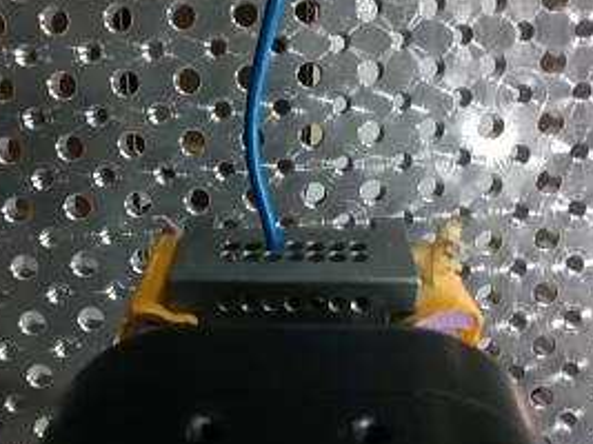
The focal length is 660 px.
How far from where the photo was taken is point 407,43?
219mm

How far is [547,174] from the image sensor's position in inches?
9.16

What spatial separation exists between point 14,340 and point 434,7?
0.183 m

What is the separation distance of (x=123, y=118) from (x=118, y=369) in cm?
15.2

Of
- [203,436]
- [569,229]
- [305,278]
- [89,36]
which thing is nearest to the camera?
[203,436]

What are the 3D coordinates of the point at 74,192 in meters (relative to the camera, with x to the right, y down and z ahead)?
(-0.075, -0.010, 0.224)

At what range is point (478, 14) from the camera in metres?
0.218

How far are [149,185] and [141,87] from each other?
3.3 centimetres

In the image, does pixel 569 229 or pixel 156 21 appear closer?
pixel 156 21

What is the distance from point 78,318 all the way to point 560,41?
0.621ft

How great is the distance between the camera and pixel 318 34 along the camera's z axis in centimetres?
21.7

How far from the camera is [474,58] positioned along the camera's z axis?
221 mm

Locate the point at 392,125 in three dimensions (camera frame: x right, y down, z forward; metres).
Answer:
(0.032, -0.033, 0.225)

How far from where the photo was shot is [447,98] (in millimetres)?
224

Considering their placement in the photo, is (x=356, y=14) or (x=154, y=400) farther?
(x=356, y=14)

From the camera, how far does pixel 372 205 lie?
0.231 m

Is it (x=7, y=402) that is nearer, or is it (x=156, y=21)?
(x=156, y=21)

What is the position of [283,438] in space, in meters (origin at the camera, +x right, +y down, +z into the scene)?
(-0.001, 0.023, 0.072)

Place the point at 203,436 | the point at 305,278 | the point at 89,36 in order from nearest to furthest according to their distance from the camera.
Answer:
1. the point at 203,436
2. the point at 305,278
3. the point at 89,36

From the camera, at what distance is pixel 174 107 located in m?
0.220

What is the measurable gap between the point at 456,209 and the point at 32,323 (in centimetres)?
15.4

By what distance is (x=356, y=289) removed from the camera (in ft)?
0.369
